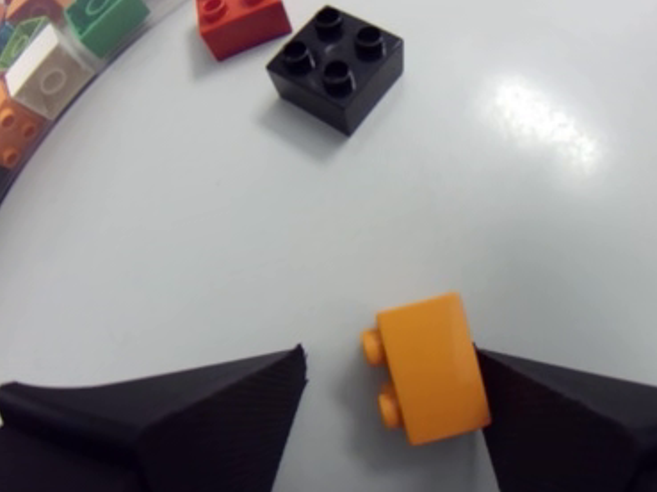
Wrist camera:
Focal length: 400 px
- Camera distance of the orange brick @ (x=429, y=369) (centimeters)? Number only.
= 8.7
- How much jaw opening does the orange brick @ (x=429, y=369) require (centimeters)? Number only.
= 2.0
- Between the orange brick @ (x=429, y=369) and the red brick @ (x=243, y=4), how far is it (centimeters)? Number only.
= 13.3
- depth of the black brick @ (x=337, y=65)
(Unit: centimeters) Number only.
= 10.9
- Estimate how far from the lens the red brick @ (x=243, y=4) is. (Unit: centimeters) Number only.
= 11.8
